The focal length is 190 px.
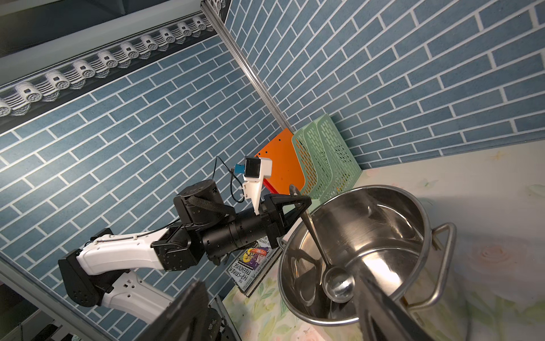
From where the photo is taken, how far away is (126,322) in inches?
25.54

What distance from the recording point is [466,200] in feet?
1.396

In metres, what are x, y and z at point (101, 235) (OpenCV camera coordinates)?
(-0.372, 0.116, 0.410)

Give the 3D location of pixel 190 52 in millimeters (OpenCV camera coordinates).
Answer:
(-353, -485, 801)

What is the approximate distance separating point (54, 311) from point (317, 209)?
817 mm

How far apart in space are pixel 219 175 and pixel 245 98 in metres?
0.356

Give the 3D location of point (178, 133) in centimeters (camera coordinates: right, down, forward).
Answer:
(-38.6, -15.9, 76.1)

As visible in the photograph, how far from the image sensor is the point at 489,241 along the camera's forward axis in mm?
341

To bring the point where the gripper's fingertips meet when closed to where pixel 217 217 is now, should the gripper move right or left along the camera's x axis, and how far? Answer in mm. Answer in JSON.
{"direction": "left", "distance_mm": 95}

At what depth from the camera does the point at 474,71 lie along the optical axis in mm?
449

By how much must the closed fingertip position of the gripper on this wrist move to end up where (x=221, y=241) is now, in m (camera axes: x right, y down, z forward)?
(-0.089, 0.049, 0.221)

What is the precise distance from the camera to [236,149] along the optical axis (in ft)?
2.822

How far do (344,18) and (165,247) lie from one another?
0.686 metres

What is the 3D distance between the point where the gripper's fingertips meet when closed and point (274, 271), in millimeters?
625

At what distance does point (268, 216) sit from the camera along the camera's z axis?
317 millimetres

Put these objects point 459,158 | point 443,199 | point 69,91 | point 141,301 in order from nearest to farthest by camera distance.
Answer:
point 141,301 → point 443,199 → point 459,158 → point 69,91

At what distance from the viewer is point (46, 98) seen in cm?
59.7

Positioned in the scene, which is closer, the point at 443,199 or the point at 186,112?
the point at 443,199

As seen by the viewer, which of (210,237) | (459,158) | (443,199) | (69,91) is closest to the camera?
(210,237)

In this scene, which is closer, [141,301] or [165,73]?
[141,301]

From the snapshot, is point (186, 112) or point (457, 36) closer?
point (457, 36)

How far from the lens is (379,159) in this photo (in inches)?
29.89

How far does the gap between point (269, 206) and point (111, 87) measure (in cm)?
74.5

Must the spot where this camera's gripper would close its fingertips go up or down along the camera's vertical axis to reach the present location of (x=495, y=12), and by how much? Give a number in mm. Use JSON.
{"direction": "up", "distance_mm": 355}

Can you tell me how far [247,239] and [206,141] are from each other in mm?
587

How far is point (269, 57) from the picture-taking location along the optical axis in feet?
2.626

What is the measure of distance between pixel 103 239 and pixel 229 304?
1.527 ft
